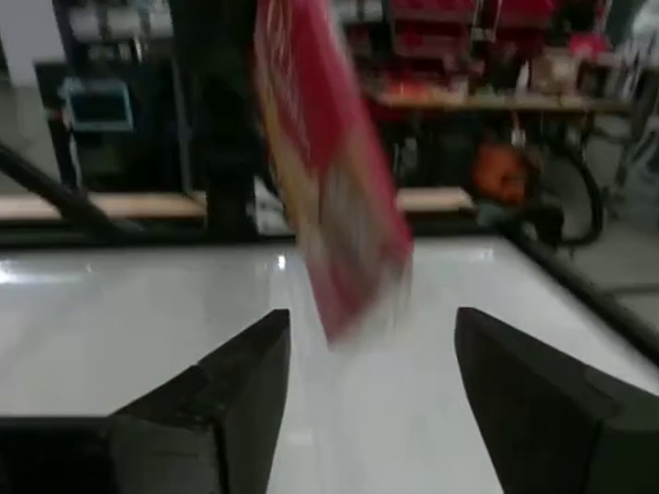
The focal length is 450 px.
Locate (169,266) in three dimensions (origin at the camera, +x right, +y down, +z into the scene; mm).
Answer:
(-174, 22, 482)

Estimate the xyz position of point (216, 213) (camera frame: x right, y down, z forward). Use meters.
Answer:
(-0.135, -0.040, 0.526)

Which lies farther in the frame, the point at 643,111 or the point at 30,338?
the point at 643,111

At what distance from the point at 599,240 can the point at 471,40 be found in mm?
1801

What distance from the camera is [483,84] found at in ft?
10.053

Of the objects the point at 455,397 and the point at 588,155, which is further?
the point at 588,155

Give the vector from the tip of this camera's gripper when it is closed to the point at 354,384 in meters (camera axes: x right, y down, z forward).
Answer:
(0.009, 0.087, 0.231)

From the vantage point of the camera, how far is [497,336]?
0.086 meters

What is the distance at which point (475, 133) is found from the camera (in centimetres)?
282.9

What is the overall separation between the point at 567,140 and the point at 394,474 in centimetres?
355.5

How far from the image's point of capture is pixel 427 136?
2.760 meters

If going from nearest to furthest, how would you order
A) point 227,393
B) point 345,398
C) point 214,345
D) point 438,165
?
point 227,393, point 345,398, point 214,345, point 438,165

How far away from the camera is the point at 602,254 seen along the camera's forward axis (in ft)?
8.030

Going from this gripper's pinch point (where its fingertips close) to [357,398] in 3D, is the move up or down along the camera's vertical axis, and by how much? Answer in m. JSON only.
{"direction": "down", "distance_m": 0.093}

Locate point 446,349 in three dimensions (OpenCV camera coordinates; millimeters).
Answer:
(102, 89, 383)

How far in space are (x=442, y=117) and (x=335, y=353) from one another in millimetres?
2735

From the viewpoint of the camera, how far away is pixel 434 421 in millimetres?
311

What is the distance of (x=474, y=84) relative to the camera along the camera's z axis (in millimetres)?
3066

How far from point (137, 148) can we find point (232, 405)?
268.9 cm

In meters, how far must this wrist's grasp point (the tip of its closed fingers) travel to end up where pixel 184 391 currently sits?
0.055

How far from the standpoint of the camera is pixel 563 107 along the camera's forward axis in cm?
288.1

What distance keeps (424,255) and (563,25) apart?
12.193 feet

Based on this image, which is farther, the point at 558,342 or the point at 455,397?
the point at 558,342

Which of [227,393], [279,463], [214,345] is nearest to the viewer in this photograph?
[227,393]

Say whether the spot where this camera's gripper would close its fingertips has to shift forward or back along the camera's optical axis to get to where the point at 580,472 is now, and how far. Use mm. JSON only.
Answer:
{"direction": "back", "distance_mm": 48}

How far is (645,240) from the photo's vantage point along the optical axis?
2.632 metres

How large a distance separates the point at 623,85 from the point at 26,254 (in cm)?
364.0
